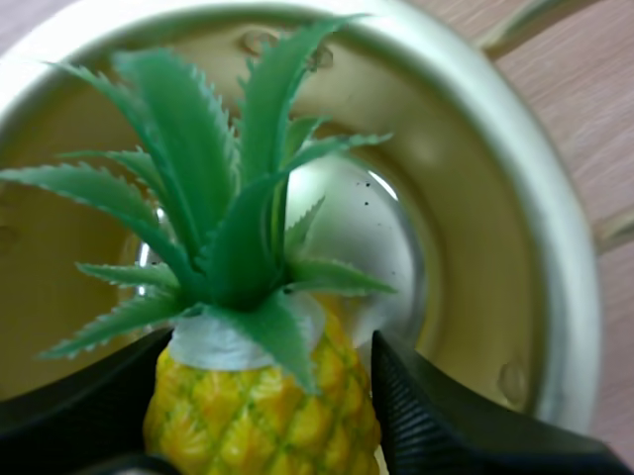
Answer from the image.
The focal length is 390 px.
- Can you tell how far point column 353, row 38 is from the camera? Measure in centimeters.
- Approximately 8.5 centimeters.
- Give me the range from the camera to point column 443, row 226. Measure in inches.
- Approximately 5.2 inches.
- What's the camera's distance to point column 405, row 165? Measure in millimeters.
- Approximately 133 millimeters.
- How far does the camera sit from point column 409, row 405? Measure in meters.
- Approximately 0.082 meters.
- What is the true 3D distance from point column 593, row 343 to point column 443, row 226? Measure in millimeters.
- Approximately 62 millimeters.
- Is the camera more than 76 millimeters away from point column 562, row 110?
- Yes.
